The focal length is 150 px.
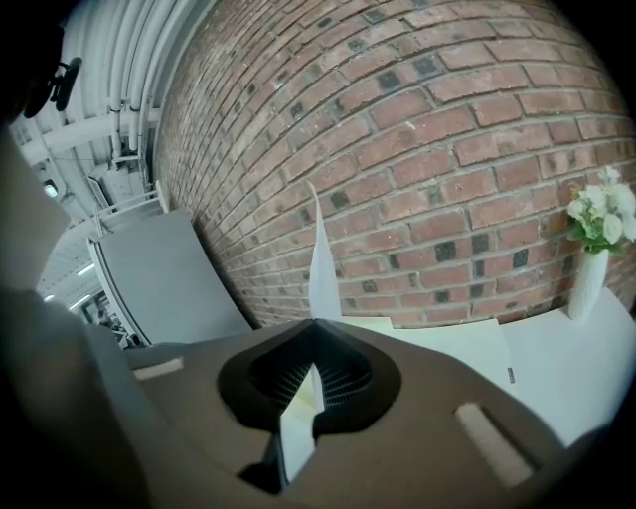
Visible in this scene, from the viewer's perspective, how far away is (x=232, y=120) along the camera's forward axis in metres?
0.371

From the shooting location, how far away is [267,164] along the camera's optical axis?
0.380 m

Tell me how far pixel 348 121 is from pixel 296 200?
0.726 feet

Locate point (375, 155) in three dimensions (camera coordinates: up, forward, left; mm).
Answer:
(182, 255, -113)

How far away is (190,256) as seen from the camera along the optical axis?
0.663 metres

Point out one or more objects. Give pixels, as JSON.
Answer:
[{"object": "sheet", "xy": [323, 261]}]

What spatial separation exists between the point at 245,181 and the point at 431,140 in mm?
510

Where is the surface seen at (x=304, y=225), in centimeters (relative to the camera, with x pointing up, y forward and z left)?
(6.5, 40.7, 3.4)

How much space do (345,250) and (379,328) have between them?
0.276m

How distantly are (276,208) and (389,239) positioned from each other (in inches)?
12.50

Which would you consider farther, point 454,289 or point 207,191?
point 207,191

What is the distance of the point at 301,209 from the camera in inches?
15.35

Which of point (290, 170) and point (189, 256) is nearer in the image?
point (290, 170)

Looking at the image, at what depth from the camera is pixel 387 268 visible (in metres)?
0.341

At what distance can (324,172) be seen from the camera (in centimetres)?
31.9

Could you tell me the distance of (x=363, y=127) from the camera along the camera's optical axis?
240 mm

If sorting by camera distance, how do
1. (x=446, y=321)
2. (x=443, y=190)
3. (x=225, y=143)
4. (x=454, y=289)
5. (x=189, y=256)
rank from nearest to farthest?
(x=443, y=190)
(x=454, y=289)
(x=446, y=321)
(x=225, y=143)
(x=189, y=256)

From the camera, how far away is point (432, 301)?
12.20 inches
